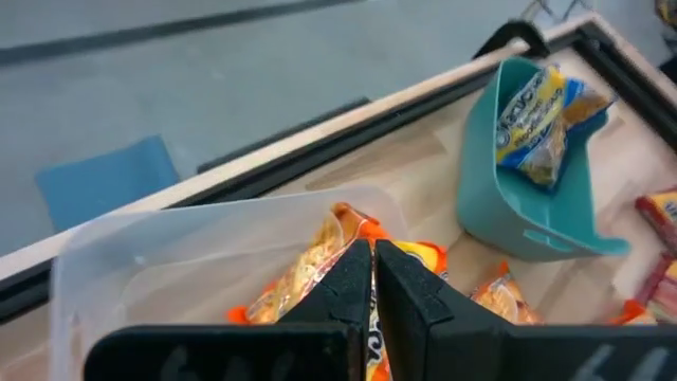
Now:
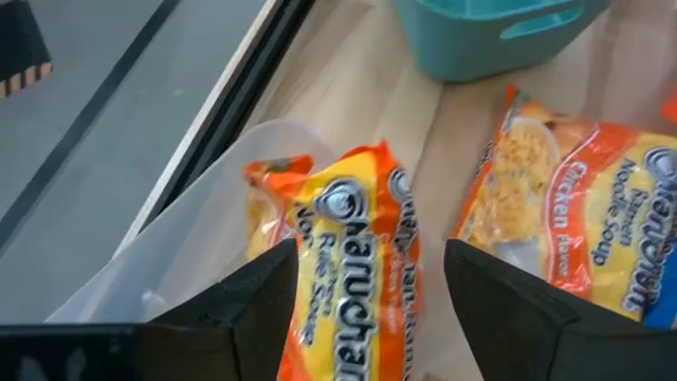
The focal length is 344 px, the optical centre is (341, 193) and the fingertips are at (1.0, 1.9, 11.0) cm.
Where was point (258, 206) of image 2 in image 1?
[330, 232]
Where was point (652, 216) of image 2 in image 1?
out of view
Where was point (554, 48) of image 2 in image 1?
[541, 258]
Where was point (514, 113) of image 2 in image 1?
[502, 282]
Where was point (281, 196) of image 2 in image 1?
[361, 237]
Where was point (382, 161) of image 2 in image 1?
[441, 260]
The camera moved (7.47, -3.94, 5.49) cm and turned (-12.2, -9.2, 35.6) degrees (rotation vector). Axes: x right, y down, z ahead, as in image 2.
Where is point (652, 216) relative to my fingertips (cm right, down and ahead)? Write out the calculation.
Match in image 1: out of view, so can't triangulate
Depth by eye ~ 19.0 cm
Right of the camera ~ 17.4 cm
Down from the camera ~ 1.3 cm
From the fingertips = (right, down, depth) - fingertips = (17.4, 1.3, 19.0) - (1.0, 1.9, 11.0) = (16.4, -0.6, 8.0) cm
If I closed now, would that point be between the fingertips? no
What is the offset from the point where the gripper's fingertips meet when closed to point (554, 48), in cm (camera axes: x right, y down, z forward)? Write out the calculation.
Match in image 1: (541, 258)
Lens distortion: small
With the camera's turn undone = (541, 258) rotated by (12.2, 9.2, -35.6) degrees = (603, 27)
Parallax in x = 603 - 554 = 49 px
Pixels from centre = 603 - 341 = 262 px
Depth = (focal length * move right - pixels from centre * move ahead) / parallax = (344 * 7.47 - 262 * 5.49) / 49 = (2569.68 - 1438.38) / 49 = 1131.3 / 49 = 23.1 cm
Right of the camera ~ 14.5 cm
Down from the camera ~ -9.9 cm
From the fingertips = (right, down, depth) - fingertips = (14.5, -9.9, 23.1) - (1.0, 1.9, 11.0) = (13.5, -11.8, 12.1) cm
If I closed now, would that point be between the fingertips? no
